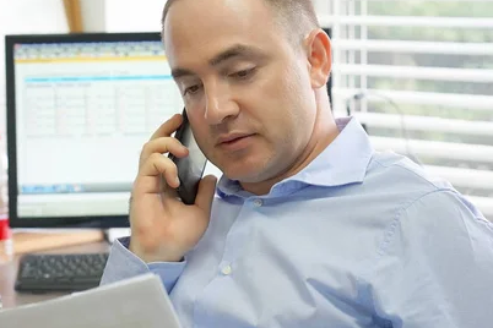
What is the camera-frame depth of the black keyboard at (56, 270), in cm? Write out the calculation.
Opposite edges: (17, 273), (103, 272)
Actual span across the view ≈ 17.2 cm
Span in pixels = sqrt((103 - 17)^2 + (273 - 272)^2) = 86 px
Focal length ≈ 1110 px
Distance from the camera = focal length * actual span / span in pixels = 1110 * 17.2 / 86 = 222.0 cm
